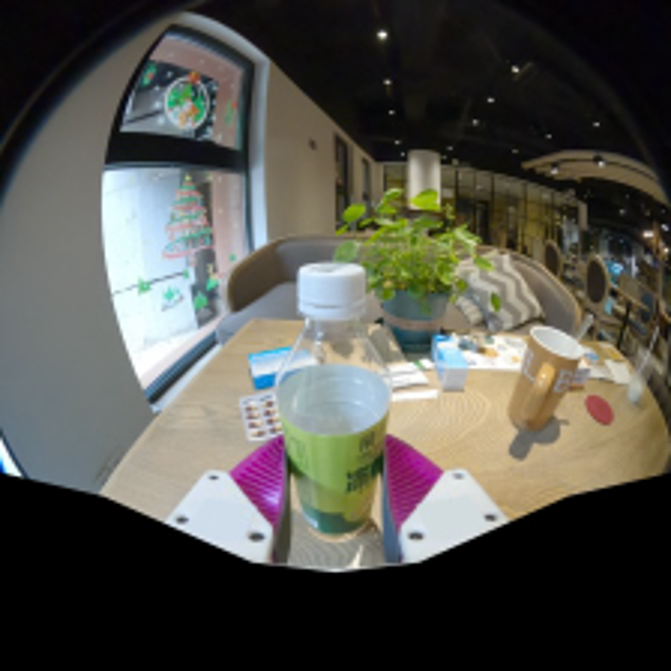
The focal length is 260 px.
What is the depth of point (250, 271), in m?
1.254
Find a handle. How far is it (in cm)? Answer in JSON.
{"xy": [543, 381], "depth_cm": 21.1}
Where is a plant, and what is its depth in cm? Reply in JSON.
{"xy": [402, 256], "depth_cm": 40.8}
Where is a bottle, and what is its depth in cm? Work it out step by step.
Pixel: (334, 387)
Opposite edges: (280, 401), (387, 401)
Apparent span = 387 - 280 = 107 px
Real span ≈ 4.4 cm
Distance = focal length * real span / apparent span = 260 * 4.4 / 107 = 10.7 cm
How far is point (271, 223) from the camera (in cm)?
169.8
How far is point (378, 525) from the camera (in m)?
0.193
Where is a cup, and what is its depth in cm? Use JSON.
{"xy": [549, 360], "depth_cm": 22.7}
